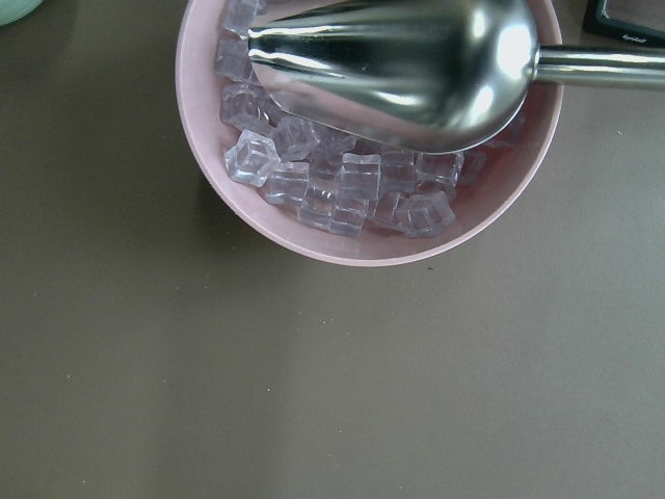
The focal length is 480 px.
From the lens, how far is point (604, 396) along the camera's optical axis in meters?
0.343

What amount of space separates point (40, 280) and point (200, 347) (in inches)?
4.98

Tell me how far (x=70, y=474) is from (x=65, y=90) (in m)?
0.279

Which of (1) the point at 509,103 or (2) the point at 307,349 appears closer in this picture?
(1) the point at 509,103

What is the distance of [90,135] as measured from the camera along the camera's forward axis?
34.6 cm

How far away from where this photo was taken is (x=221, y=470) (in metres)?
0.348

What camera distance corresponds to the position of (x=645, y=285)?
34.2 centimetres

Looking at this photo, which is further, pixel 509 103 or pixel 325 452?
pixel 325 452

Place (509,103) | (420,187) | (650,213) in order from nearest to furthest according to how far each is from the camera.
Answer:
(509,103), (420,187), (650,213)

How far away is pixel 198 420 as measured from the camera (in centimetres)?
34.8

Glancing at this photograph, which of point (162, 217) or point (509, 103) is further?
point (162, 217)

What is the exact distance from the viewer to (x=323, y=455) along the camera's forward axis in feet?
1.138

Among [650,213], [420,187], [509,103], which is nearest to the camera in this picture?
[509,103]

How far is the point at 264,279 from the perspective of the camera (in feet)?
1.136

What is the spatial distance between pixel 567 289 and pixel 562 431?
0.336ft

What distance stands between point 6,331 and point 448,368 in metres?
0.322

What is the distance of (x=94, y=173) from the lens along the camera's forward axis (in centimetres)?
34.7

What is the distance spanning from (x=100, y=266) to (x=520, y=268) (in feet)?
0.990

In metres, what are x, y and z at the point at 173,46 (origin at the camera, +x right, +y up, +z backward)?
(-0.115, 0.145, -0.345)

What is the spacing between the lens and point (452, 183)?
28.2 cm

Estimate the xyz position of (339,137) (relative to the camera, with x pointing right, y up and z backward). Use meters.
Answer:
(0.003, 0.065, -0.284)

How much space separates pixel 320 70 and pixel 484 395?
248 millimetres

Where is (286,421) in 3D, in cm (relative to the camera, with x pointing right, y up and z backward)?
(-3.4, -12.5, -34.7)
